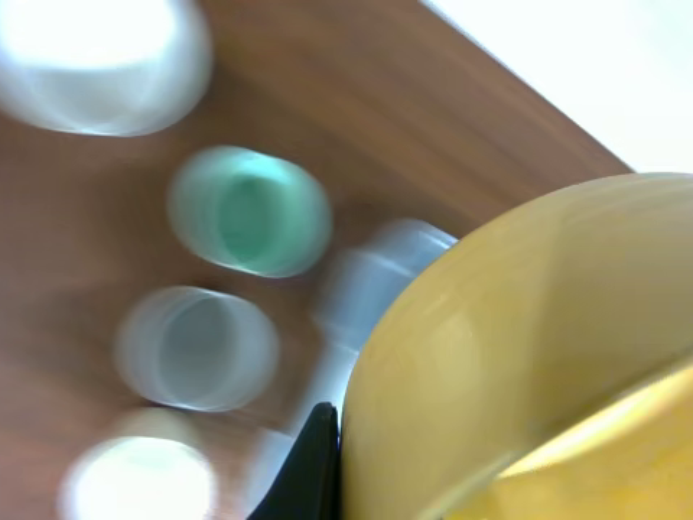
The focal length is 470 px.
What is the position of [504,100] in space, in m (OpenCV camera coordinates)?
(0.127, -0.128, 0.374)

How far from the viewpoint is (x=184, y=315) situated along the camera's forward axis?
1.002 ft

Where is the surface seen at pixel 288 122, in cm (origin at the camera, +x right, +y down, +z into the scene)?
(-4.0, -9.5, 32.4)

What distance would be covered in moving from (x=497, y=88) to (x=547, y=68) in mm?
52

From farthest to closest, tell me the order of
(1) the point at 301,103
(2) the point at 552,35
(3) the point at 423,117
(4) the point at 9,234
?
1. (2) the point at 552,35
2. (3) the point at 423,117
3. (1) the point at 301,103
4. (4) the point at 9,234

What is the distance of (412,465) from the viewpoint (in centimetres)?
6.1

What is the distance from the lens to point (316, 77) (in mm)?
329

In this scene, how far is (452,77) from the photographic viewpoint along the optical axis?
36.0cm

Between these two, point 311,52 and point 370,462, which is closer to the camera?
point 370,462

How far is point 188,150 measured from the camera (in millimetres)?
305

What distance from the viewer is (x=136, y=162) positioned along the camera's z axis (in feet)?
0.97

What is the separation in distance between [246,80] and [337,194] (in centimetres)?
9.8

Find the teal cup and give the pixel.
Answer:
(250, 213)

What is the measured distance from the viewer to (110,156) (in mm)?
292

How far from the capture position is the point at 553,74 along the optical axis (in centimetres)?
38.5

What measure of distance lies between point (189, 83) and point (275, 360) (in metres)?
0.19

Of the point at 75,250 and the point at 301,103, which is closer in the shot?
the point at 75,250

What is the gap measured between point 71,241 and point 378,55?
0.798ft
